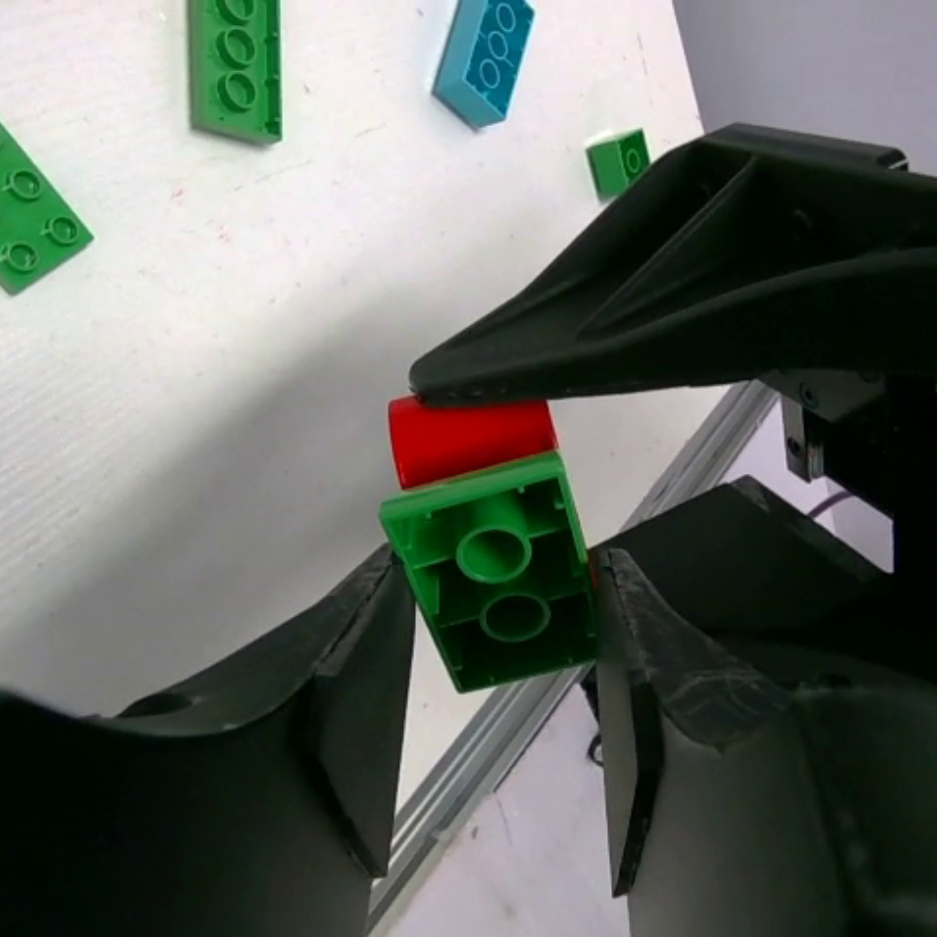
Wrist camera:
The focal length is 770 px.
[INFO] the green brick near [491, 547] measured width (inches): 1.2
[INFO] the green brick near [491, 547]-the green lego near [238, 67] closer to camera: green brick
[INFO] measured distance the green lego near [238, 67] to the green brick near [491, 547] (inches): 9.9
